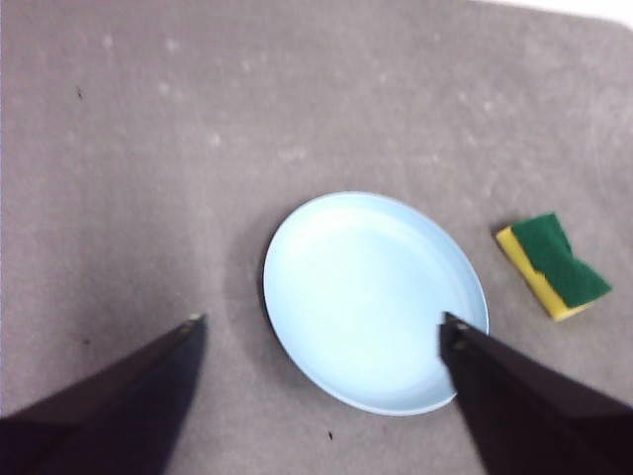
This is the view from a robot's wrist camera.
To line the blue plate at x=363, y=274 up with the gripper, the robot's other arm would have to move it in this image to the left.
With the sponge as the reference, the blue plate at x=363, y=274 lies to the left in the picture.
